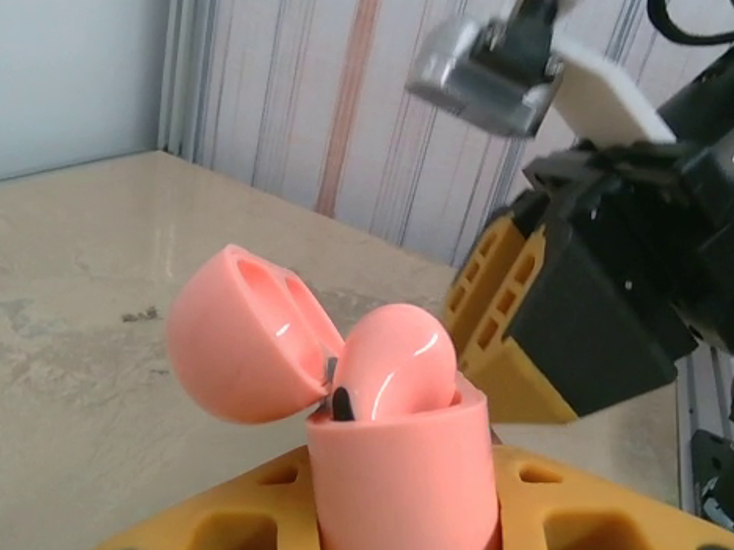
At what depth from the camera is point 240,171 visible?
89.4 centimetres

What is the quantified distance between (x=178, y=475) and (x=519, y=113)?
0.300 m

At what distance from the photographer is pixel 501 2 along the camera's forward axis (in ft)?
2.213

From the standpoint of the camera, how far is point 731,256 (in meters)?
0.163

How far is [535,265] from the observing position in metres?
0.182

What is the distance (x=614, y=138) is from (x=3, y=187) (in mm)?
656

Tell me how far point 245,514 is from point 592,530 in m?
0.040

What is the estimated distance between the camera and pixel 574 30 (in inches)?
25.62

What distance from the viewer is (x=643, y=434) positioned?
1.670 ft

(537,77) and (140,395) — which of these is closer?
(537,77)

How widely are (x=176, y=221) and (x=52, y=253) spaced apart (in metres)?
0.139

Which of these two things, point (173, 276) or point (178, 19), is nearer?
point (173, 276)

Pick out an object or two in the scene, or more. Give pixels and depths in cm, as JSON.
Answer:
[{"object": "rounded pink earbud", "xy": [397, 351], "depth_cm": 7.1}, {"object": "open pink charging case", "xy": [405, 492], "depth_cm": 6.1}]

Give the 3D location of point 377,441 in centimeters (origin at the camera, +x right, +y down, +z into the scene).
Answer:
(0.1, 1.6, 6.1)

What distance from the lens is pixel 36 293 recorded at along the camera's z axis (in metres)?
0.503

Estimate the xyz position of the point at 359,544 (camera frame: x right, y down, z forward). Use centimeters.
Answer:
(-0.1, 2.7, 6.3)

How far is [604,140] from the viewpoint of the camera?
191 millimetres

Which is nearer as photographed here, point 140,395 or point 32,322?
point 140,395
